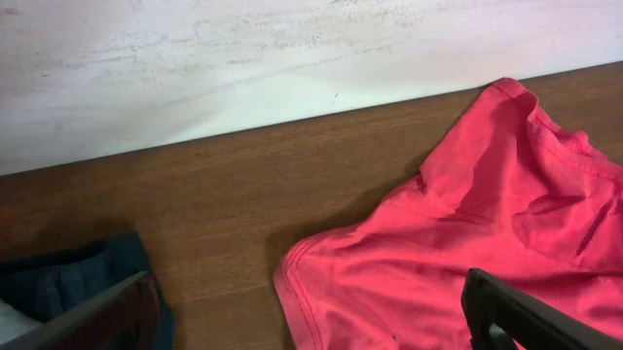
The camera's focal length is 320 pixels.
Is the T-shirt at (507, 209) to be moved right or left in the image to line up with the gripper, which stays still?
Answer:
left
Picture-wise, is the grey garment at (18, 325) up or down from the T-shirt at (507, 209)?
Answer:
down
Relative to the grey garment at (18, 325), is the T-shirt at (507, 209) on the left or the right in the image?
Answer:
right
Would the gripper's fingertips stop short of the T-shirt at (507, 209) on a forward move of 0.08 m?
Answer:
yes
